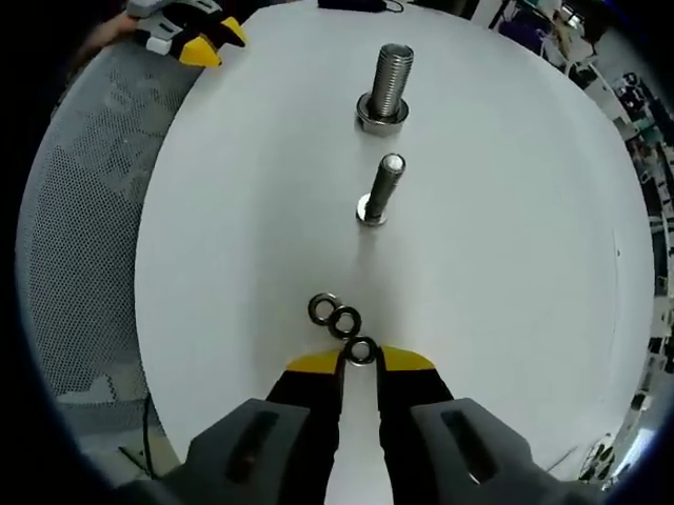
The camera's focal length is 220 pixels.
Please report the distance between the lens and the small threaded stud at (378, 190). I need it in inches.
Somewhere near 3.7in.

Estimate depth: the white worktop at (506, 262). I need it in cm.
13.4cm from the camera.

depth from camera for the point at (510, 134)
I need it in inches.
I'd estimate 6.0in.

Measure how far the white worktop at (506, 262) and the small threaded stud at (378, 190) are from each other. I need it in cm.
My estimate is 11.6cm.

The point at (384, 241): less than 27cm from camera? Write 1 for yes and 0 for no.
1

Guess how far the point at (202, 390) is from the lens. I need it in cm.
The depth is 11.4cm.

